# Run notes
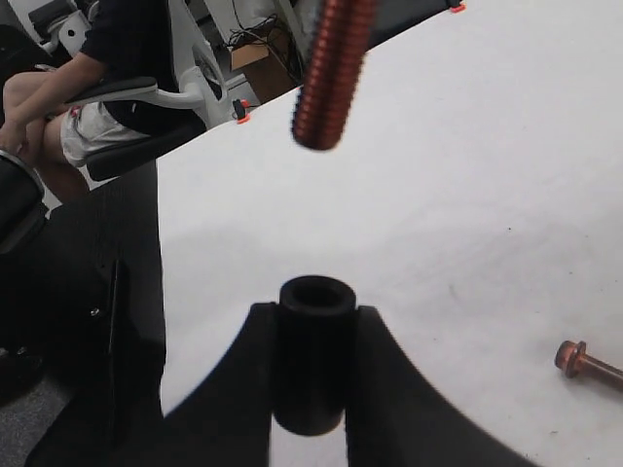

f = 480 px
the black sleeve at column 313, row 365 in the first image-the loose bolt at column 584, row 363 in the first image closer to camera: The black sleeve
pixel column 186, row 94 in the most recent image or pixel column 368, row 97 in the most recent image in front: Pixel column 368, row 97 in the most recent image
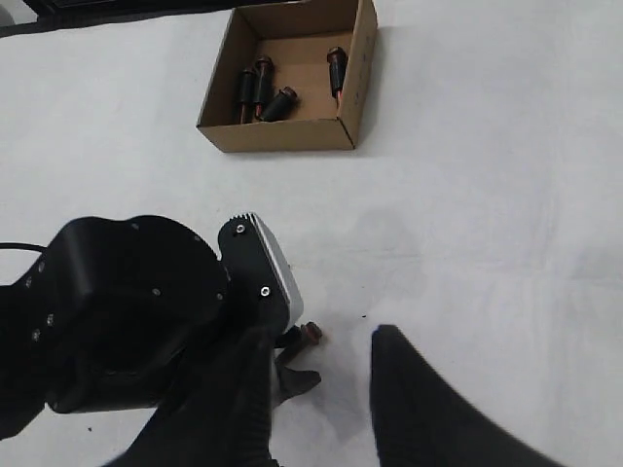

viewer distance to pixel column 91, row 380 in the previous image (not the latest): 37.9 cm
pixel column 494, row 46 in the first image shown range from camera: 53.0 cm
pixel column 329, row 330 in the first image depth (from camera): 10.3 cm
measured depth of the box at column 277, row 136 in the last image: 45.4 cm
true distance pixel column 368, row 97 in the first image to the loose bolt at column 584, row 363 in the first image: 38.7 cm
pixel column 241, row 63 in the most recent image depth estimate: 51.4 cm
